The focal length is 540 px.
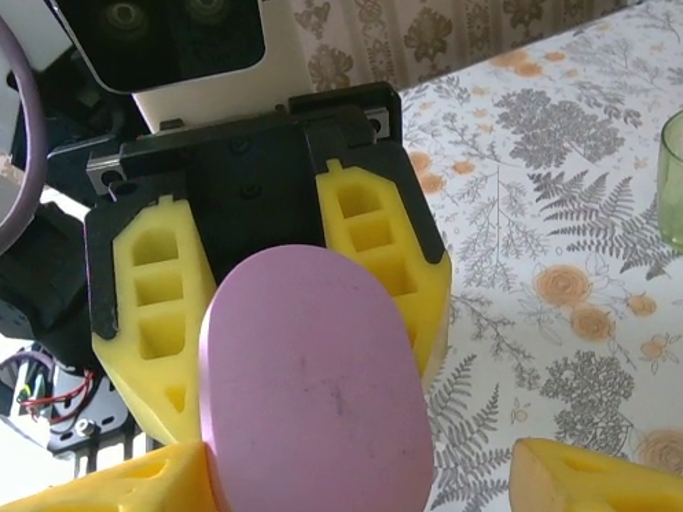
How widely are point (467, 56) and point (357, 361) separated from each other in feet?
2.433

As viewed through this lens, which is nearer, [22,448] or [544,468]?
[544,468]

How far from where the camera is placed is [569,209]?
0.466 meters

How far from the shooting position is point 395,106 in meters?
0.168

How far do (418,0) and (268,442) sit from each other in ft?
2.315

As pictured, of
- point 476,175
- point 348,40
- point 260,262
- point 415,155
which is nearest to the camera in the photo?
point 260,262

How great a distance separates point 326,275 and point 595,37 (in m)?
0.682

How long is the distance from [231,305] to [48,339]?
1.293 ft

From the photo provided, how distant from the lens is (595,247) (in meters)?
0.431

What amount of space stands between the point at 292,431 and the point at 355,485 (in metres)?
0.014

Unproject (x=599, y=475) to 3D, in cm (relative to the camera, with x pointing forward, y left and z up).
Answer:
(7.3, -3.6, -3.1)

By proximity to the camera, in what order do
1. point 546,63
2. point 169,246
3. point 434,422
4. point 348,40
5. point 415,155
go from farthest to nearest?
point 348,40, point 546,63, point 415,155, point 434,422, point 169,246

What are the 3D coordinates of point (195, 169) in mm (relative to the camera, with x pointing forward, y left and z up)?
(154, 41, 24)

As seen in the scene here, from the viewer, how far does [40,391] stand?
467mm

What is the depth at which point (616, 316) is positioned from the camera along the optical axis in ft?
1.262

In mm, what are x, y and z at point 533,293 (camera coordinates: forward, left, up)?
(418, -152, -29)

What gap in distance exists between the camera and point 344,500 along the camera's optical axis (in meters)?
0.087

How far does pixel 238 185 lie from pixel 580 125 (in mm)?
484

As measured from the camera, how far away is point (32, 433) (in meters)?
0.448

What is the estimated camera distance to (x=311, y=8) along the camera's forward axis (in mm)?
661

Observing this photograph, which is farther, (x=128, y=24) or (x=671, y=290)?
(x=671, y=290)

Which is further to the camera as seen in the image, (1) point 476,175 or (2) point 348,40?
(2) point 348,40

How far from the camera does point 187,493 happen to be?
3.01 inches
